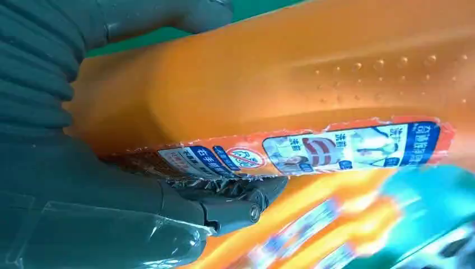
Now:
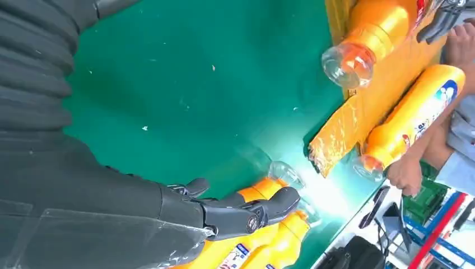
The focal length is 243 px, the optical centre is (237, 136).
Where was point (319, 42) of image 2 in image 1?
out of view
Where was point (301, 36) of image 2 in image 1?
out of view
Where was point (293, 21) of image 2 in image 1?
out of view
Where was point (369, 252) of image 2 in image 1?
out of view
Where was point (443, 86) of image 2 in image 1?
out of view
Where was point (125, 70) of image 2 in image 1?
out of view
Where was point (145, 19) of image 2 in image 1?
out of view
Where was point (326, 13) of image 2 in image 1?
out of view
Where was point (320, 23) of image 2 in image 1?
out of view
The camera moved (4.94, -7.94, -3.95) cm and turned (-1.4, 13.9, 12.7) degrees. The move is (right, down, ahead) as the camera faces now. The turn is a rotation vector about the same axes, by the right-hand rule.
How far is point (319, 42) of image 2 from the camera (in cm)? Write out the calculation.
Match in image 1: out of view, so can't triangulate
Depth ≈ 29.7 cm
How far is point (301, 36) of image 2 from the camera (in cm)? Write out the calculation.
Match in image 1: out of view, so can't triangulate
Depth ≈ 27.6 cm
